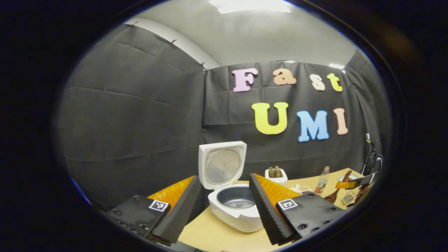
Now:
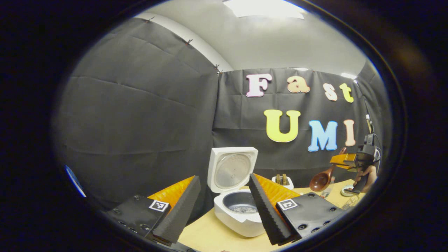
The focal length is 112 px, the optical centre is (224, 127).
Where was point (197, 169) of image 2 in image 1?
[189, 167]
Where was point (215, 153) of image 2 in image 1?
[203, 150]
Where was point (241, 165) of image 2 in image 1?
[231, 160]
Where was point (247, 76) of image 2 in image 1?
[233, 71]
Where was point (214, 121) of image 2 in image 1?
[203, 118]
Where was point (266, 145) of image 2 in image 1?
[256, 138]
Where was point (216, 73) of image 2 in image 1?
[202, 71]
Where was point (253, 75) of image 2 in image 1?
[238, 70]
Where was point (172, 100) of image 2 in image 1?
[159, 101]
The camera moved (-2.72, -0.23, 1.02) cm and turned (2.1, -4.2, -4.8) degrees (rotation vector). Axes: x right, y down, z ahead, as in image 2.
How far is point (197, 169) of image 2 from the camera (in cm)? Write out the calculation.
In image 1: (189, 167)
Lens distortion: too large to triangulate
Estimated depth ≈ 95.9 cm
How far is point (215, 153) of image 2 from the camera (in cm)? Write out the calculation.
In image 1: (203, 150)
Lens distortion: small
With the camera's turn undone = (203, 150) rotated by (-2.1, 4.2, 4.8) degrees = (209, 153)
Parallax in x = 209 - 215 = -6 px, too small to triangulate
Estimated depth ≈ 40.8 cm
